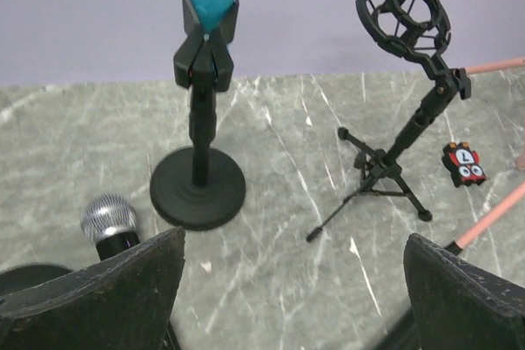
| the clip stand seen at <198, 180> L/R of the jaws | left |
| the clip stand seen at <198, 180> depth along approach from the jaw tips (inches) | 7.8 |
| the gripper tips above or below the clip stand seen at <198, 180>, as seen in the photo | below |
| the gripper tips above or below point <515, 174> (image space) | below |
